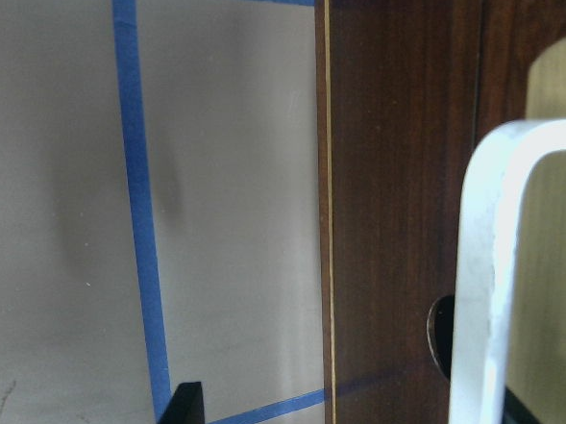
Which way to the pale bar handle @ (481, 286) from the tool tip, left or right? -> right
